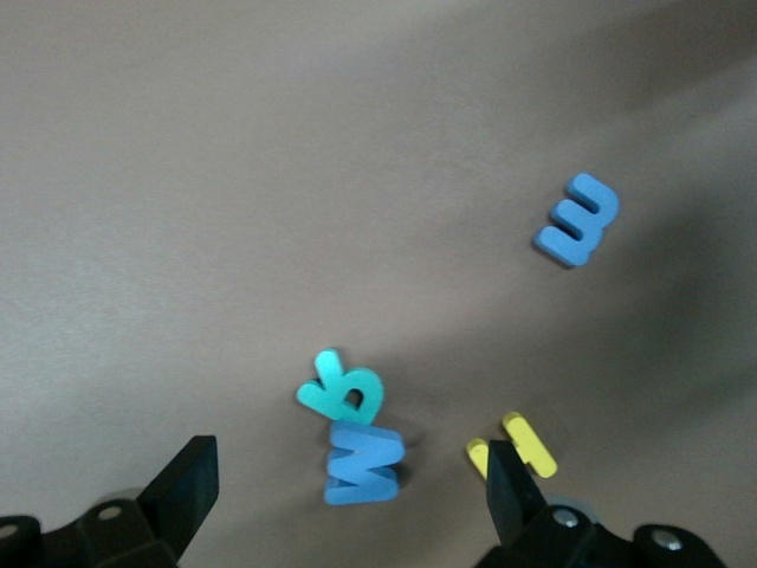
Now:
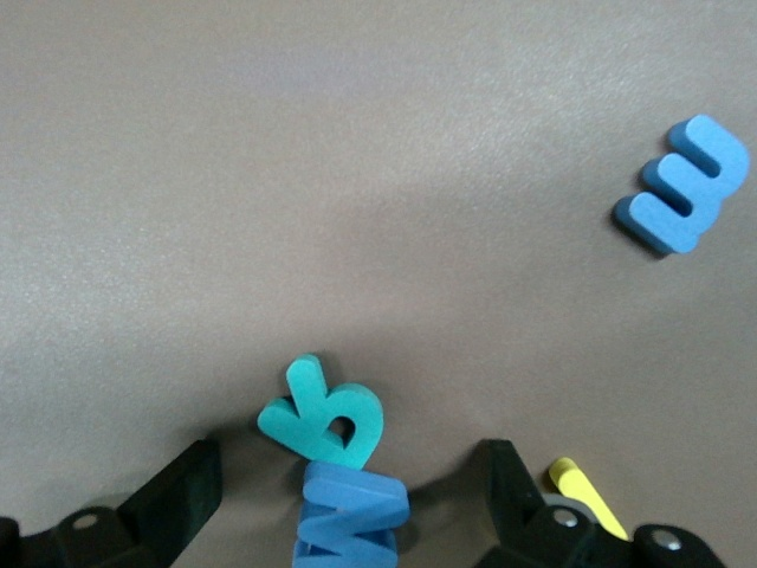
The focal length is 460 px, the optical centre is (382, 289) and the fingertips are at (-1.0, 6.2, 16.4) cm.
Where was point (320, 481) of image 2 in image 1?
[342, 432]
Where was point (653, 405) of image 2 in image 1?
[571, 372]
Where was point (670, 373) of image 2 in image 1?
[580, 348]
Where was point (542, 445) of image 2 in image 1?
[495, 404]
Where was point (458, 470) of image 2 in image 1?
[439, 422]
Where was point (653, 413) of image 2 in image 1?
[572, 378]
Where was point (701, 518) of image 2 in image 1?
[614, 453]
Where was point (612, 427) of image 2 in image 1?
[543, 389]
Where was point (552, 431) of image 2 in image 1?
[502, 394]
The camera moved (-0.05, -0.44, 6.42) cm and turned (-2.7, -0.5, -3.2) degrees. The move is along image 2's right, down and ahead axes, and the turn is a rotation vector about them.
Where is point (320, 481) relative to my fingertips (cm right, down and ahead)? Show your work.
Match in image 1: (342, 432)
Lens distortion: small
Corrected for the turn = (342, 432) rotated by (2.7, 0.5, 3.2) degrees = (339, 406)
Disparity in y = 406 - 481 = -75 px
Pixels from centre = 406 - 289 = 117 px
Depth = (focal length * move down - pixels from centre * move ahead) / disparity = (460 * (-0.44) - 117 * 6.42) / (-75) = (-202.4 - 751.14) / (-75) = -953.54 / (-75) = 12.7 cm
Right of the camera = (x - centre x) * depth / focal length = (320 - 382) * 12.7 / 460 = -1.7 cm
Down from the camera = (y - centre y) * depth / focal length = (481 - 289) * 12.7 / 460 = 5.3 cm
Offset = (right, down, depth) - fingertips = (-1.7, 5.3, 12.7) - (-1.0, 6.2, 16.4) = (-0.7, -0.9, -3.7) cm
Between the fingers? maybe
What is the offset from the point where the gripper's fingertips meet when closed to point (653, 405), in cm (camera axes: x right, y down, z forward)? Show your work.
Match in image 1: (571, 372)
Lens distortion: small
Corrected for the turn = (571, 372) rotated by (2.7, 0.5, 3.2) degrees = (570, 361)
Disparity in x = 570 - 653 = -83 px
Pixels from centre = 570 - 382 = 188 px
Depth = (focal length * move right - pixels from centre * move ahead) / disparity = (460 * (-0.05) - 188 * 6.42) / (-83) = (-23 - 1206.96) / (-83) = -1229.96 / (-83) = 14.8 cm
Right of the camera = (x - centre x) * depth / focal length = (653 - 382) * 14.8 / 460 = 8.7 cm
Down from the camera = (y - centre y) * depth / focal length = (405 - 289) * 14.8 / 460 = 3.7 cm
Offset = (right, down, depth) - fingertips = (8.7, 3.7, 14.8) - (-1.0, 6.2, 16.4) = (9.7, -2.5, -1.6) cm
Between the fingers? no
